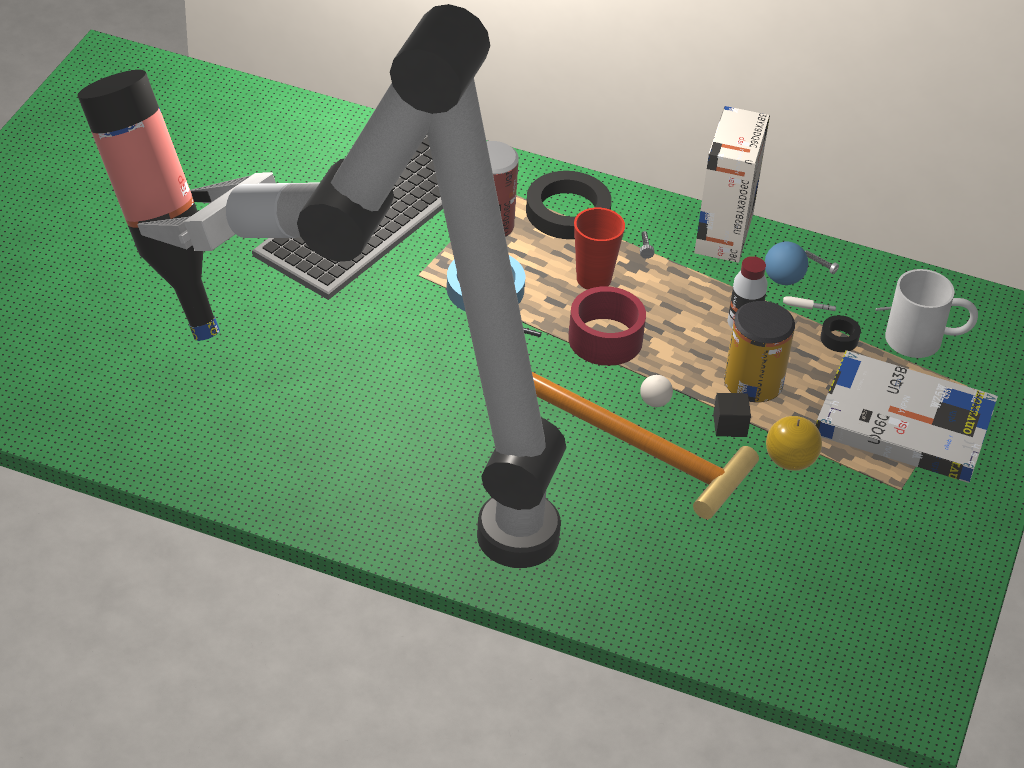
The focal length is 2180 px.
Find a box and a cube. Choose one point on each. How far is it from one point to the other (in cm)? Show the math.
Box: at (731, 183), depth ≈ 278.7 cm
Cube: at (732, 414), depth ≈ 262.0 cm
Gap in the image plane ≈ 29.4 cm
Depth gap = 278.7 - 262.0 = 16.7 cm
Straight-line distance = √(gap in the image plane² + depth gap²) = √(29.4² + 16.7²) = 33.8 cm
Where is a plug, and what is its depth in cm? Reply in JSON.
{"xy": [806, 303], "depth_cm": 281.1}
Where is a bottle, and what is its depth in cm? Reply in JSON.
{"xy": [748, 285], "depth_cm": 272.5}
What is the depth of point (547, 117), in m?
3.364
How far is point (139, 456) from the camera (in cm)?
257.8
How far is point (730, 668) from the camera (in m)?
2.399
